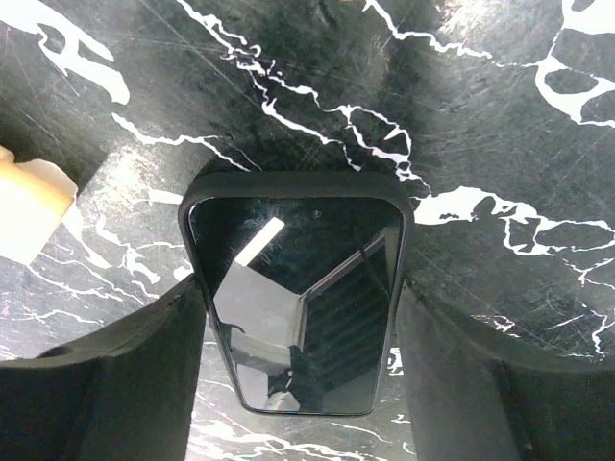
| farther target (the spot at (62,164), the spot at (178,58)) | spot at (62,164) |
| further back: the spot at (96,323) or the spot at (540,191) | spot at (96,323) |
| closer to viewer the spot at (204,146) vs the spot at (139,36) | spot at (139,36) |
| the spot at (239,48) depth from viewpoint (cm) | 9.6 |
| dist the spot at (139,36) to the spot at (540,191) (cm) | 12.7 |
